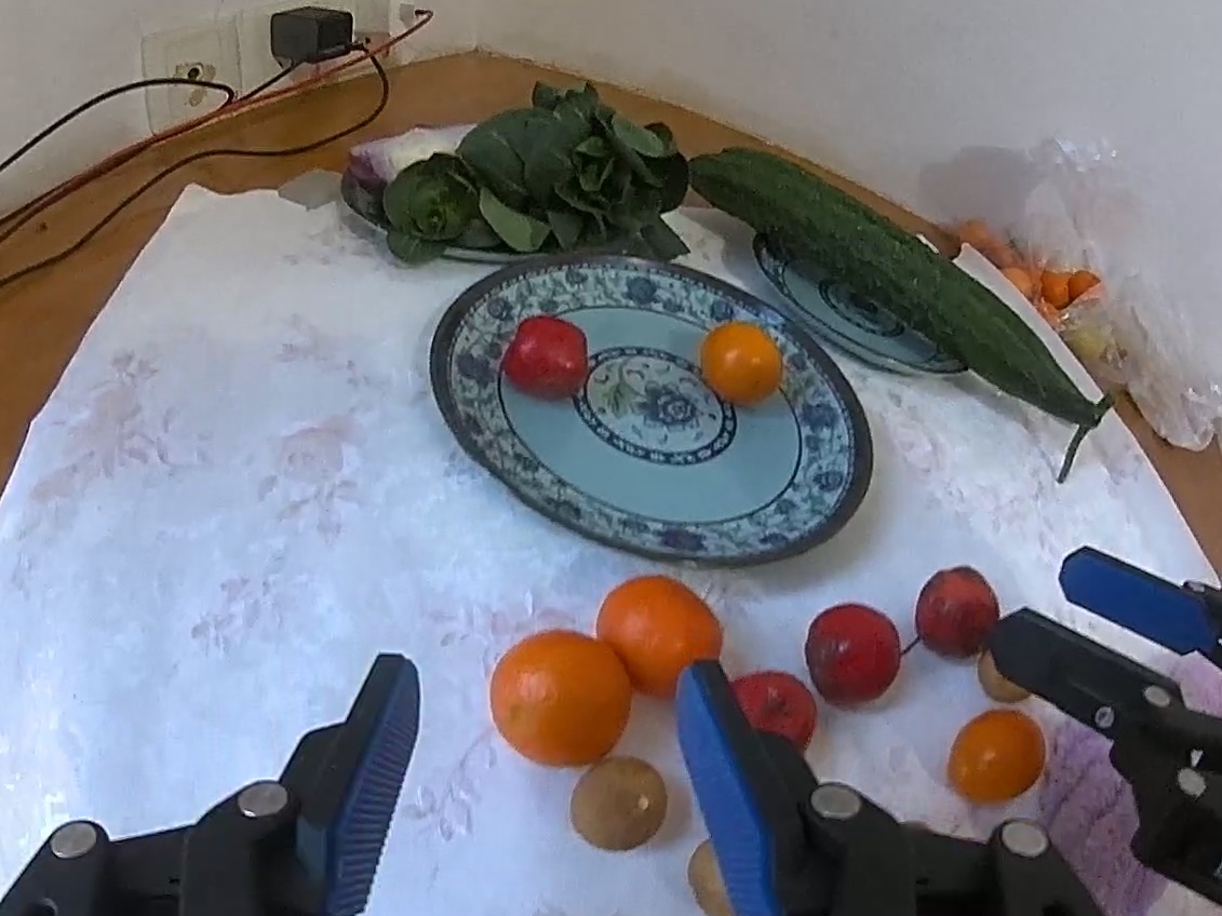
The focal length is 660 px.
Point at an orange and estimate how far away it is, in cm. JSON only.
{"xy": [561, 689], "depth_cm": 14.9}
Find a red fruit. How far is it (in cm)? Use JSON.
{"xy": [849, 645], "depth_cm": 17.5}
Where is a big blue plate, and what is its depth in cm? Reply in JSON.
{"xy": [645, 465], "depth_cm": 23.6}
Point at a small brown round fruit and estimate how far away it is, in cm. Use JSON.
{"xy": [621, 796], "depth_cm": 14.3}
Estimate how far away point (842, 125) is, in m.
0.507
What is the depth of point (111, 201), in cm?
34.1
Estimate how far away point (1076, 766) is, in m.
0.177
